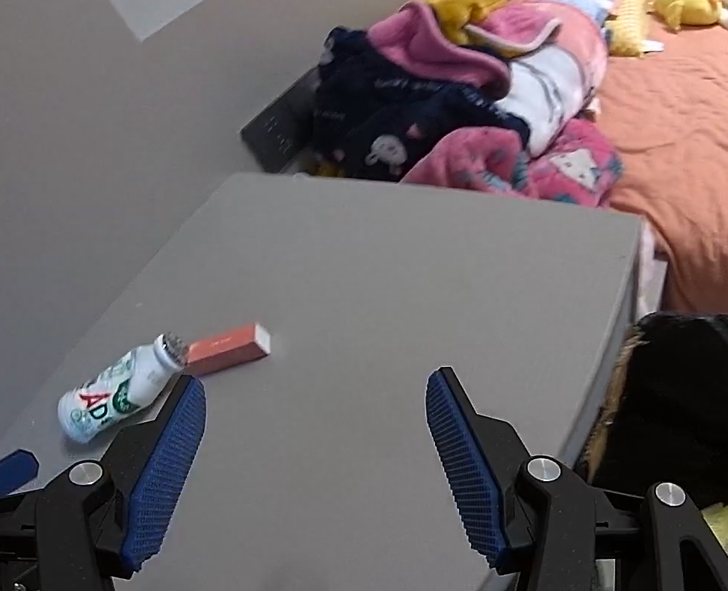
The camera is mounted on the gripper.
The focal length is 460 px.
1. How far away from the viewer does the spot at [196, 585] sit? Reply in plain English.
Measured from the camera, the spot at [196, 585] is 22.8 cm away.
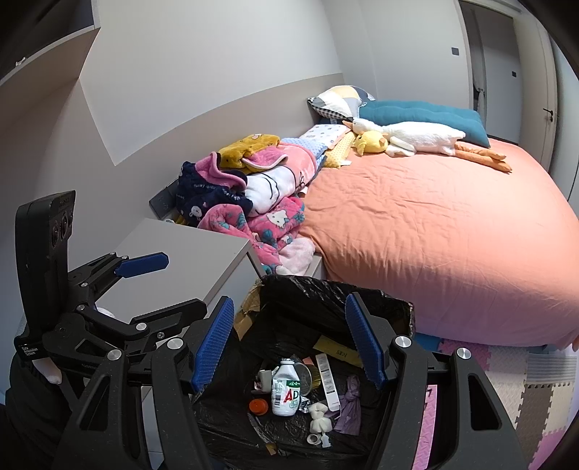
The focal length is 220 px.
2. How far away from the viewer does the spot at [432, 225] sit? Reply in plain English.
Measured from the camera, the spot at [432, 225] is 70.2 cm away.
